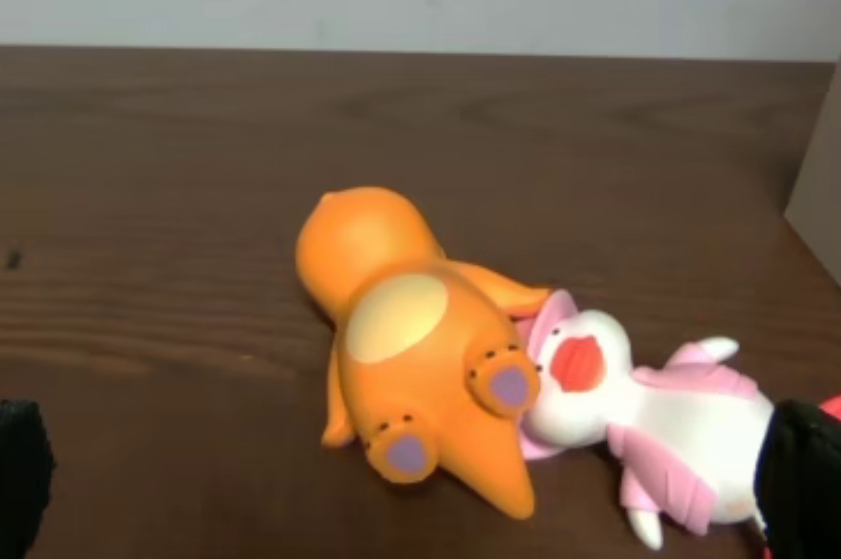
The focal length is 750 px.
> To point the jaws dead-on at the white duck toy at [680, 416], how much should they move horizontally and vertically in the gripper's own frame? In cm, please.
9.9 to the right; 11.5 down
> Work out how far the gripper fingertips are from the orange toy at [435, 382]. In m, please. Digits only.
0.154
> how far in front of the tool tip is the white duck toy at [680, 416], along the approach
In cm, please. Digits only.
12.3
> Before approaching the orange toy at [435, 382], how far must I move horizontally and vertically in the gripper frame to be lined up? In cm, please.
1.4 to the right; 9.6 down
